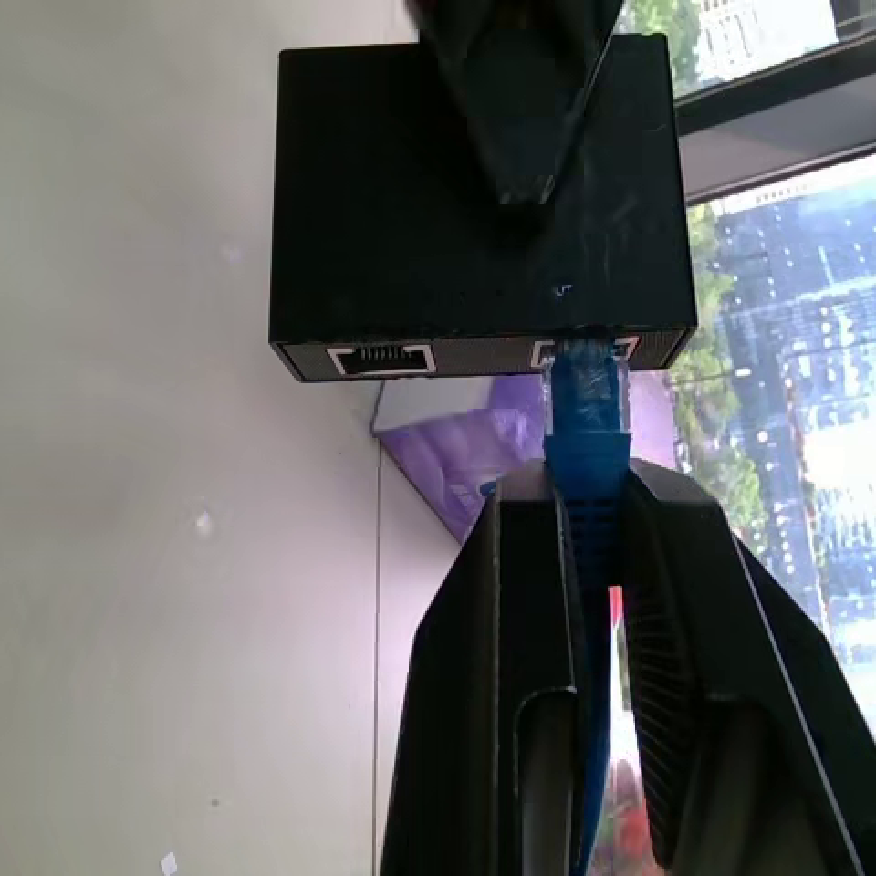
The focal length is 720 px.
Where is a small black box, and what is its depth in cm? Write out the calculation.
Position in the image: (404, 274)
Edge pixels: (273, 215), (684, 201)
Span in pixels = √((684 − 273)² + (215 − 201)²) = 411 px
Physical span ≈ 5.7 cm
Distance from the camera = focal length × physical span ÷ span in pixels = 720 × 5.7 ÷ 411 = 10.0 cm
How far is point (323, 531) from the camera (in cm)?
30.1
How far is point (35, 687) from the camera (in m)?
0.171
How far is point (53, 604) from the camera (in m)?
0.180
